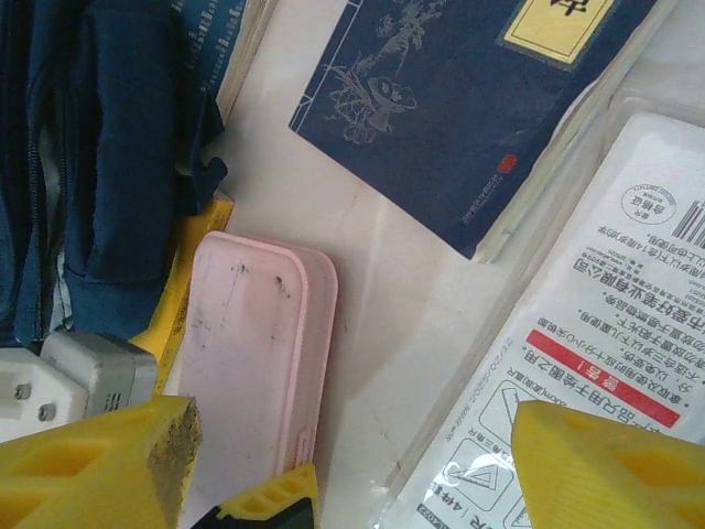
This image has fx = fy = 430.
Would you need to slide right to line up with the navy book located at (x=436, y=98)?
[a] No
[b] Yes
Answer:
b
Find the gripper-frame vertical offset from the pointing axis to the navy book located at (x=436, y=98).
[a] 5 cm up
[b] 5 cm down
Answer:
a
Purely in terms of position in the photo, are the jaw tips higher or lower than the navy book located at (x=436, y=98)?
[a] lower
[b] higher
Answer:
a
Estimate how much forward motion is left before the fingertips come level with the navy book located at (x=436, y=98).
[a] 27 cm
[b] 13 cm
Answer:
b
